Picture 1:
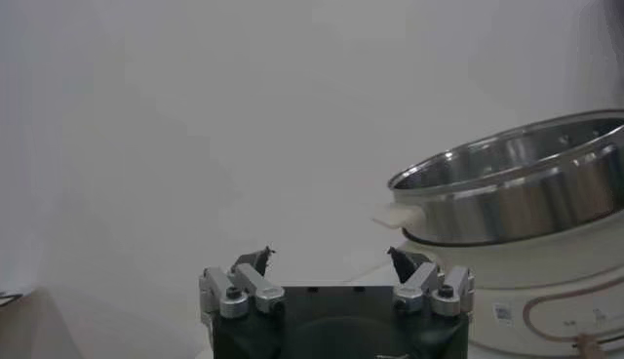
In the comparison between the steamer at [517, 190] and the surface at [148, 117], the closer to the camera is the steamer at [517, 190].
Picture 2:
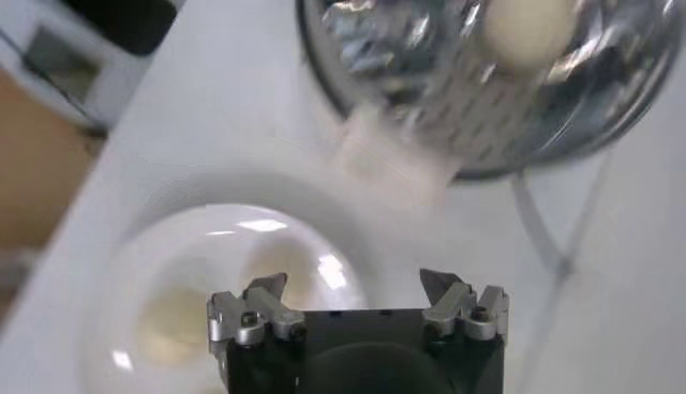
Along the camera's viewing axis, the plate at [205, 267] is 403 mm out.
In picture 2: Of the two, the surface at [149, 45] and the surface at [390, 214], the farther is the surface at [149, 45].
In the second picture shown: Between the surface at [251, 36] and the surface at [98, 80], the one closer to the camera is the surface at [251, 36].
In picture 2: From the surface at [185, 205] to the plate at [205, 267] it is 76 mm.
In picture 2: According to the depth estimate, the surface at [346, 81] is 289 mm from the camera.
